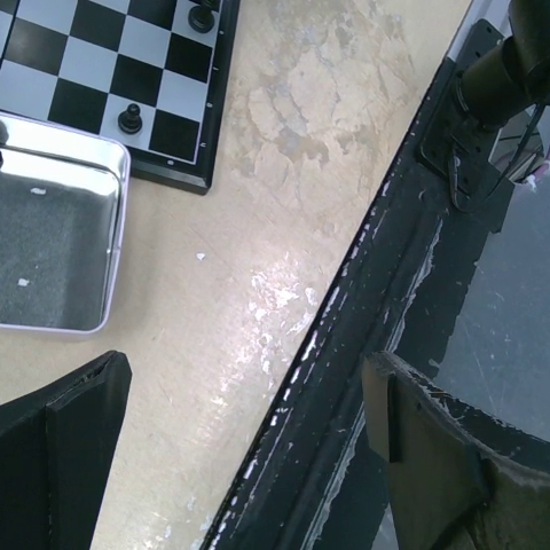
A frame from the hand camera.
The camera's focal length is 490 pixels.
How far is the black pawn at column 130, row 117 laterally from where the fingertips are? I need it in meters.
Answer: 0.086 meters to the left to line up with the black pawn at column 130, row 117.
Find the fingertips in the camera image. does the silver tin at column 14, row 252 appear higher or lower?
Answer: The silver tin at column 14, row 252 is higher in the camera image.
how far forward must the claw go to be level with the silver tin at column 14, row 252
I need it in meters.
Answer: 0.129 meters more.
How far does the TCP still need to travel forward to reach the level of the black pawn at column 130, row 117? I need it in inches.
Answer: 8.1 inches forward.
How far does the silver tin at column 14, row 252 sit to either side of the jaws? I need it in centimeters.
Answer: Roughly 15.1 centimeters to the left for the silver tin at column 14, row 252.
